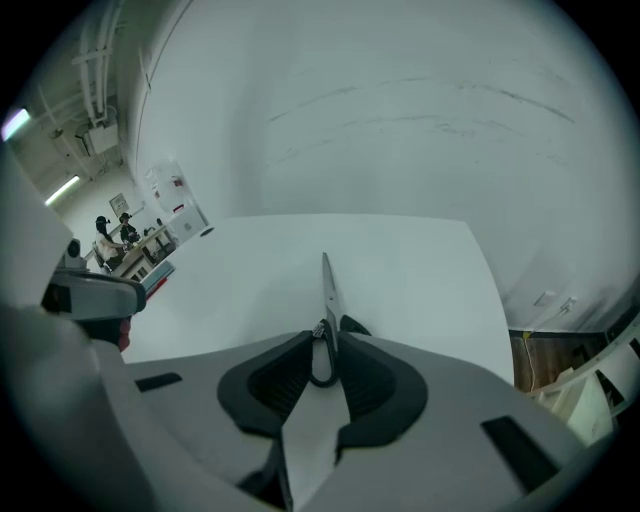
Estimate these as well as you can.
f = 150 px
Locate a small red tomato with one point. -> I don't see any small red tomato in this image.
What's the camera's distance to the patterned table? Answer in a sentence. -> The camera can't see the patterned table from here.
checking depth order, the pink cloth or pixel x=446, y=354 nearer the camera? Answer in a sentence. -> There isn't a pink cloth in this view.
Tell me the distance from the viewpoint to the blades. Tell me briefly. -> 0.184 metres from the camera.
